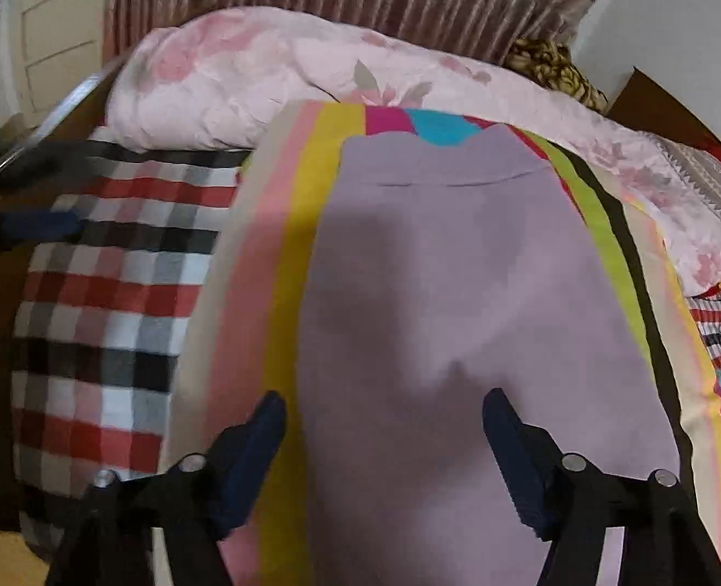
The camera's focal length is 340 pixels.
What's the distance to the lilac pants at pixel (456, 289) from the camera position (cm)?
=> 15.0cm
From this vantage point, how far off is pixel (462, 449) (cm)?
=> 11.2cm
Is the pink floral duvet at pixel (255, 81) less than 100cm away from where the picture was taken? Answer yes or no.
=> yes
